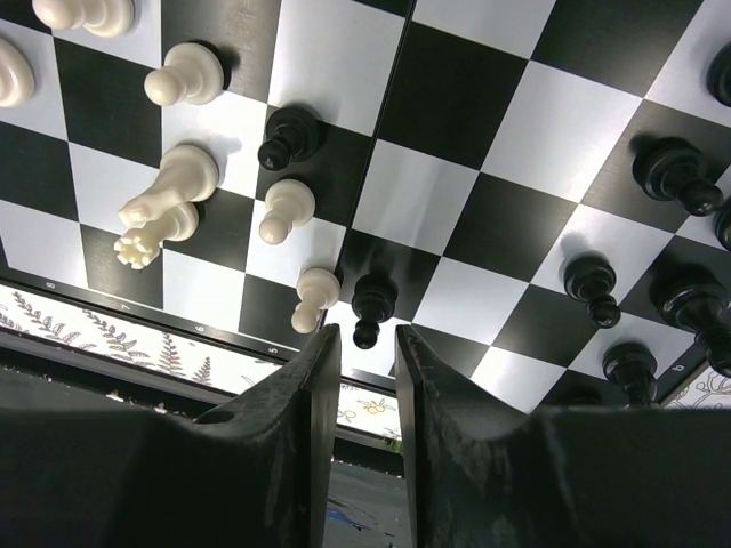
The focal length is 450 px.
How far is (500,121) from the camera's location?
123 mm

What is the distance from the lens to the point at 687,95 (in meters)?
0.113

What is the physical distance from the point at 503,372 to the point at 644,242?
0.234 ft

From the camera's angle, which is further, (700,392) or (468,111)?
(700,392)

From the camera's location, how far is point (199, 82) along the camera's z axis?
11.9 centimetres

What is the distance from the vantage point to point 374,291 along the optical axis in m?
0.158

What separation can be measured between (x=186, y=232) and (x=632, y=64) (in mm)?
139

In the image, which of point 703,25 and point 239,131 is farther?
point 239,131

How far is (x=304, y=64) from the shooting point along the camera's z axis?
0.121m

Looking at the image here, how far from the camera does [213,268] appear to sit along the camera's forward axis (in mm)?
166

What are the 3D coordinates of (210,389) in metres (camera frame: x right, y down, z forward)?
(-0.085, 0.059, 0.237)

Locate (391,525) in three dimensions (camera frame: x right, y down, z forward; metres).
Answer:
(0.014, 0.159, 0.286)

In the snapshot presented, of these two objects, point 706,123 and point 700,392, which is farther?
point 700,392

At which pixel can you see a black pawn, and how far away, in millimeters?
[367,298], 158 millimeters

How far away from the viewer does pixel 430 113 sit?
124mm

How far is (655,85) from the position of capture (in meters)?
0.113

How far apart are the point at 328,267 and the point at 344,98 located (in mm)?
58
